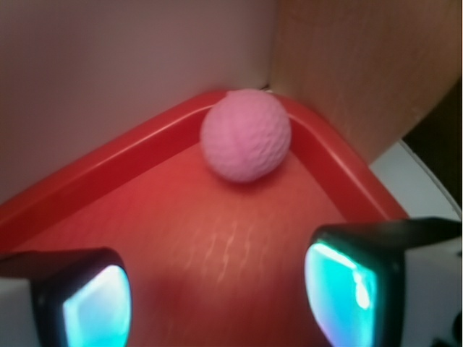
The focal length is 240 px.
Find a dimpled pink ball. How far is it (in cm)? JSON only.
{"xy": [247, 128], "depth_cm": 8.7}
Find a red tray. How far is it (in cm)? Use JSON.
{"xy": [213, 249], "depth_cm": 11.1}
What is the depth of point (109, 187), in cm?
12.2
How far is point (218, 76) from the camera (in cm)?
11.7
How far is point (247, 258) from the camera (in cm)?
10.9
